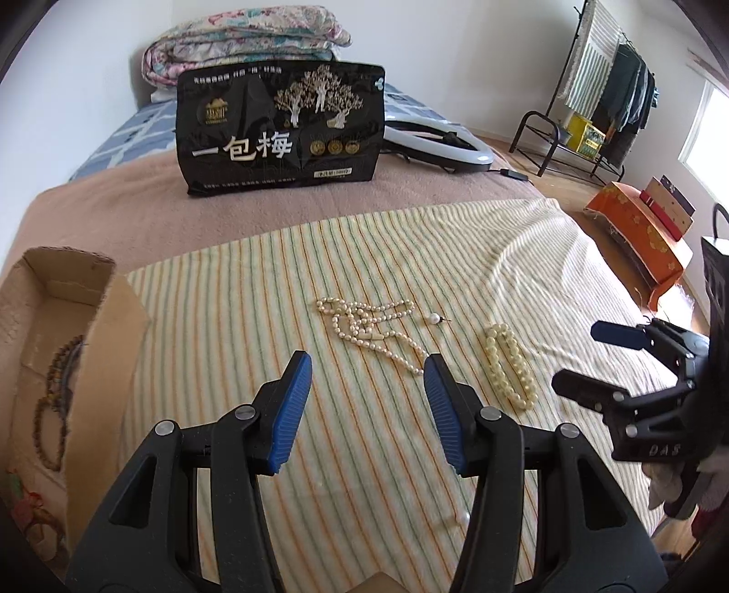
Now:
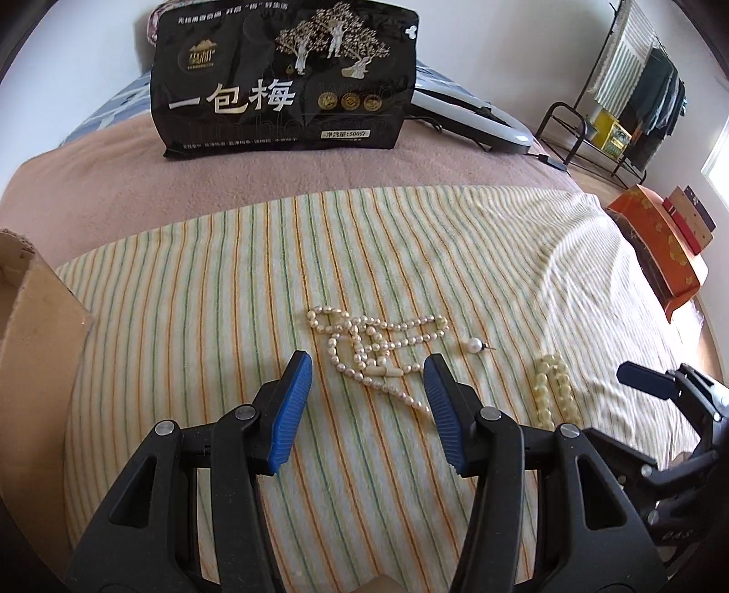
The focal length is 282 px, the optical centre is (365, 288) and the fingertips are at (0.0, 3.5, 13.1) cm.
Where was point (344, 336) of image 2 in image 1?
[342, 316]
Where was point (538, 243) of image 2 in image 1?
[490, 245]
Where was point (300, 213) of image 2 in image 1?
[304, 237]
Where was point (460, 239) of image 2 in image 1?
[423, 247]
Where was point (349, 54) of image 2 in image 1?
[331, 108]
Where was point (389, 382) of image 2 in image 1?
[374, 343]
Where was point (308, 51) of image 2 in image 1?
[300, 108]
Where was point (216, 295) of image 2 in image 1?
[251, 295]
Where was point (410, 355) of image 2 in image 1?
[388, 326]
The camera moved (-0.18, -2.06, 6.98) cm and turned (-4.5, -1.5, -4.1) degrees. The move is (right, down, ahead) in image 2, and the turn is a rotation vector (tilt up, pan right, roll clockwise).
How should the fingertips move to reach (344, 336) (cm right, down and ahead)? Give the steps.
Match in image 1: (342, 316)
Lens distortion: small
Corrected for the turn = (342, 316) rotated by (4.5, 1.5, 4.1) degrees = (348, 292)
Shift in y = 292 − 336 = -44 px
Pixels from centre = 292 − 288 = 4 px
Depth = (focal length × move down − pixels from centre × move ahead) ÷ shift = (282 × (-2.06) − 4 × 6.98) ÷ (-44) = (-580.92 − 27.92) ÷ (-44) = -608.84 ÷ (-44) = 13.8 cm
Right of the camera = (x − centre x) × depth ÷ focal length = (344 − 365) × 13.8 ÷ 282 = -1.0 cm
Down from the camera = (y − centre y) × depth ÷ focal length = (336 − 288) × 13.8 ÷ 282 = 2.3 cm
From the fingertips = (right, down, depth) − fingertips = (-1.0, 2.3, 13.8) − (0.0, 3.5, 13.1) = (-1.0, -1.2, 0.7) cm
Between the fingers? maybe
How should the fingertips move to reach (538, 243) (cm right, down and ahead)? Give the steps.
Match in image 1: (490, 245)
Lens distortion: too large to triangulate
Depth ≈ 21.4 cm
Right of the camera ≈ 15.3 cm
Down from the camera ≈ -3.9 cm
From the fingertips = (right, down, depth) − fingertips = (15.3, -3.9, 21.4) − (0.0, 3.5, 13.1) = (15.3, -7.4, 8.3) cm
Between the fingers? no
